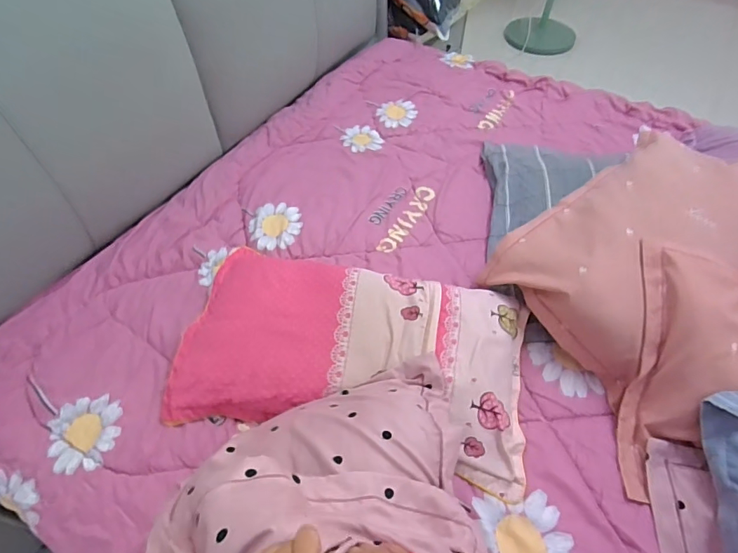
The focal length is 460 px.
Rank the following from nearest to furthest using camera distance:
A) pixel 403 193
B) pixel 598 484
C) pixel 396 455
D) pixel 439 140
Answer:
pixel 396 455
pixel 598 484
pixel 403 193
pixel 439 140

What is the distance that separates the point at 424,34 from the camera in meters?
1.73

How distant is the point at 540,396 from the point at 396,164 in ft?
2.35

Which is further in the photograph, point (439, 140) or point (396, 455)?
point (439, 140)

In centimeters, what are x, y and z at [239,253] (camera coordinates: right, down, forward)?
(-30.0, -5.3, 105.6)

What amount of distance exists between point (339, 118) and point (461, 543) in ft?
3.88

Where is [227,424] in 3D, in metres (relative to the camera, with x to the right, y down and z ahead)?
(-0.263, 0.275, 0.849)

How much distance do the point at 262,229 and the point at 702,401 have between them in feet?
3.11

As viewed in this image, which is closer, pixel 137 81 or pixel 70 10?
pixel 70 10

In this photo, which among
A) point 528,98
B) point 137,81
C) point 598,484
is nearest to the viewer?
point 598,484

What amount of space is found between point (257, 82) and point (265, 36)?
11.9 cm

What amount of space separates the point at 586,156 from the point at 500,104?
0.36 meters

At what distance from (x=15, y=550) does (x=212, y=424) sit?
0.65 metres

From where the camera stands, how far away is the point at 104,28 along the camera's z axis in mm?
918

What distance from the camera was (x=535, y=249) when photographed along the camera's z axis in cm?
94.0

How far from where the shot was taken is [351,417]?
2.192ft

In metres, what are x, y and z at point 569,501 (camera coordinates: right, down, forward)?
(0.336, 0.376, 0.761)

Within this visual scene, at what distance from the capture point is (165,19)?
100.9 centimetres

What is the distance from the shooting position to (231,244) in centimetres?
110.1

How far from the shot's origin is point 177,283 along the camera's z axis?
1.03 m

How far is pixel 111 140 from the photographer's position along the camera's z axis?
1.01 m

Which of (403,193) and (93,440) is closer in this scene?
(93,440)

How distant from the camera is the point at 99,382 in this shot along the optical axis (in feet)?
2.90
